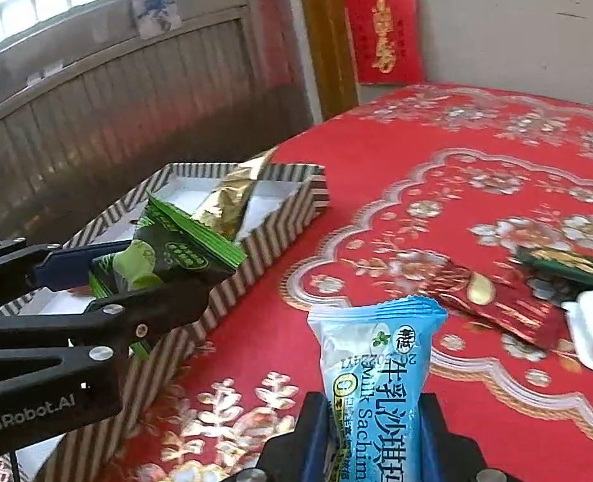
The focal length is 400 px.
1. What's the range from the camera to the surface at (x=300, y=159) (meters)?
0.470
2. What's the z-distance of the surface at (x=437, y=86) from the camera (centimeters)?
65.8
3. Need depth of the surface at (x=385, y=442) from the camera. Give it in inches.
3.6
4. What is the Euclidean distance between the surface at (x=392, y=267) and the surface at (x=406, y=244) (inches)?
1.1
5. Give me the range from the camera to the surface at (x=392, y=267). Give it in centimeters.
26.5
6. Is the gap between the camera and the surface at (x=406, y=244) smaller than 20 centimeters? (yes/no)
No
